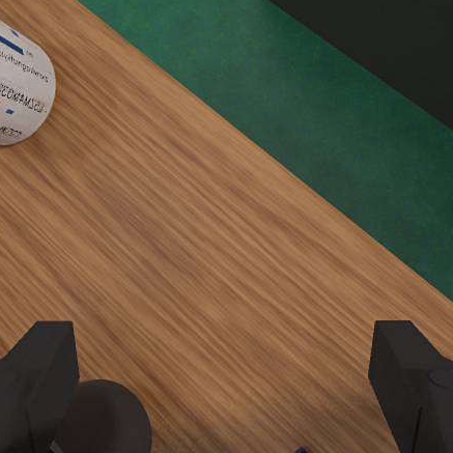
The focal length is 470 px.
how far do the fingers have to go forward to get to the spot at pixel 49,160 about 0.176m
I want to know the distance between the gripper fingertips and the spot at pixel 272,430. about 0.148m
left/right distance from the fingertips to the spot at pixel 49,160 left by 0.103m
What's the image-vertical offset of the spot at pixel 49,160 from the gripper's line in the wrist camera? up by 0.001m
